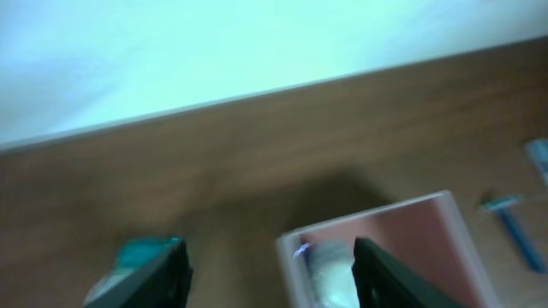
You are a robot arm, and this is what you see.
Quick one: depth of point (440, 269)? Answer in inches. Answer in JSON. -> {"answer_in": 13.9}
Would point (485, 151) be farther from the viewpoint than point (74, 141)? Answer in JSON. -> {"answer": true}
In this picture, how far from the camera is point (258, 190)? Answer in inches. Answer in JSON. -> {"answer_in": 15.4}
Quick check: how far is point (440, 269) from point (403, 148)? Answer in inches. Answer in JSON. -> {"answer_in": 7.3}
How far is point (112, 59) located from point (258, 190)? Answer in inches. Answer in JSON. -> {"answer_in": 9.2}
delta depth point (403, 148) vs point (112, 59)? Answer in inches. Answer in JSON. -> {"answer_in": 6.1}
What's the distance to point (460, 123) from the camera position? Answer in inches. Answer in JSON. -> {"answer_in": 18.9}
